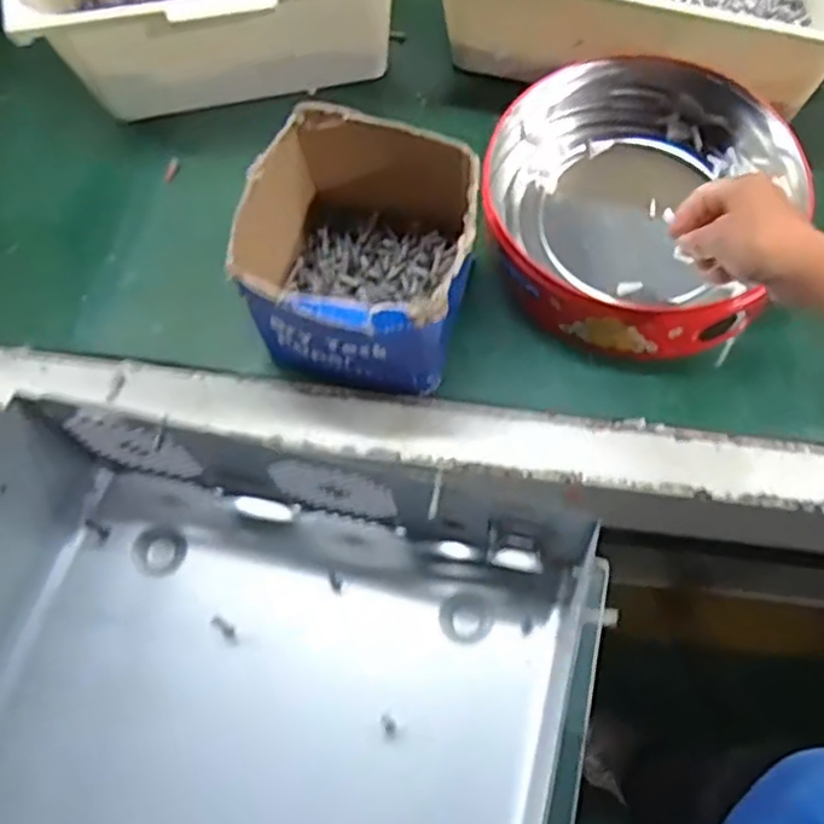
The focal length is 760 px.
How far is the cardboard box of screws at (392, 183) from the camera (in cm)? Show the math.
Endpoints: (386, 118), (316, 375)
Physical size ≈ 18.3 cm
Size in the image = sqrt((386 - 316)^2 + (375 - 118)^2) = 266 px
Distance = focal length * physical size / size in the image = 760 * 18.3 / 266 = 52.3 cm
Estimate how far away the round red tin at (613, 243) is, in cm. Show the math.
Endpoints: (480, 203), (816, 203)
Physical size ≈ 26.9 cm
Size in the image = 816 - 480 = 336 px
Distance = focal length * physical size / size in the image = 760 * 26.9 / 336 = 60.8 cm
